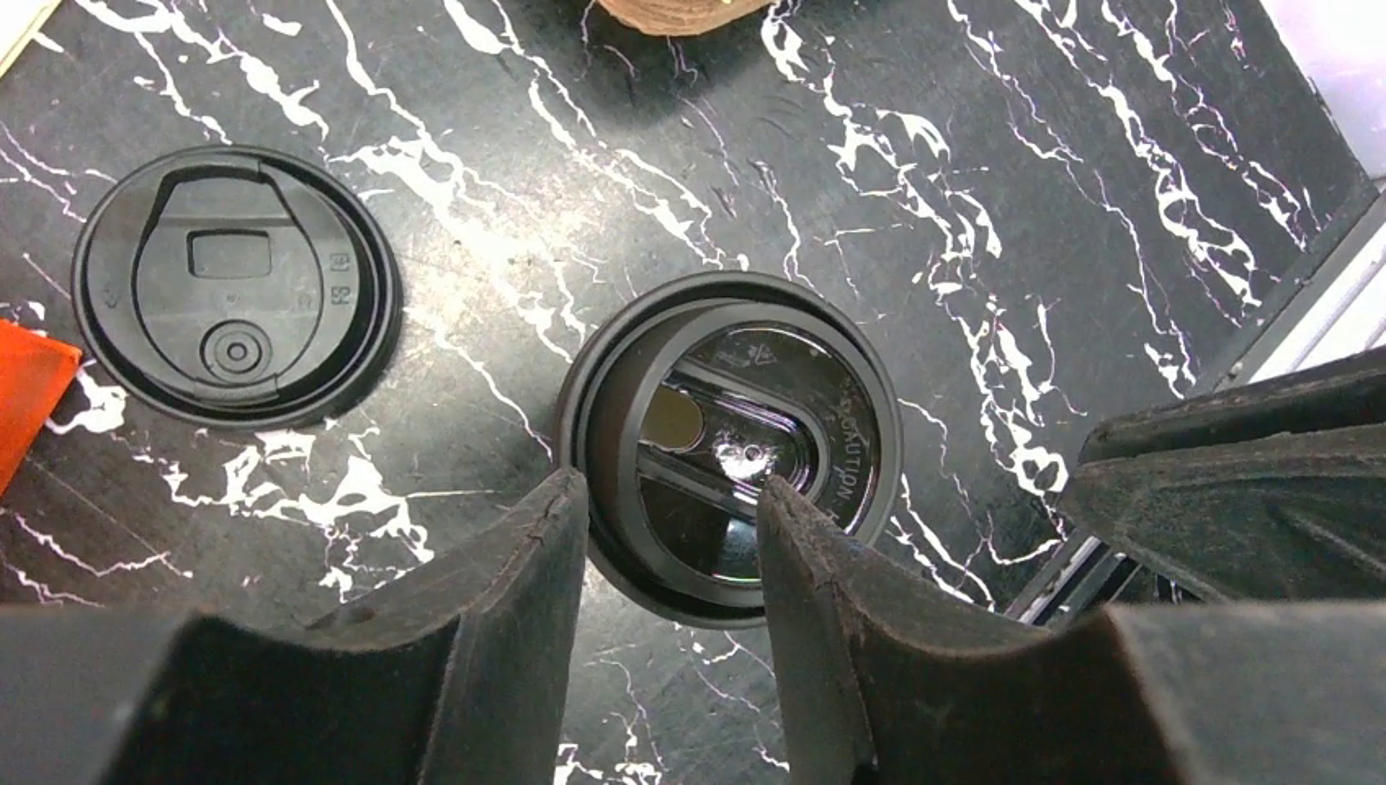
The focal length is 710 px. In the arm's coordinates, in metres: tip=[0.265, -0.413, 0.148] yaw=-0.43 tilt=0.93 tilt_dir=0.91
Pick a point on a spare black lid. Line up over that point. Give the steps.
Spare black lid: at (237, 311)
Where the gripper would land: (658, 479)
Error right in the image: about -0.105 m
Error up in the image: about 0.044 m
Image right, in the arm's axes = (cos(yaw), sin(yaw)) = (cos(-0.43), sin(-0.43)) = (0.909, -0.417)
Image up, in the arm's axes = (-sin(yaw), cos(yaw)) = (0.417, 0.909)
Move = error right * image right + error up * image up = -0.105 * (0.909, -0.417) + 0.044 * (0.417, 0.909) = (-0.077, 0.084) m
Goal = tip + move = (0.265, -0.413) + (-0.077, 0.084) = (0.188, -0.329) m
Length of the move = sqrt((-0.077)^2 + 0.084^2) = 0.114 m
Lined up to begin with (within 0.02 m)? 0.114 >= 0.02, so no
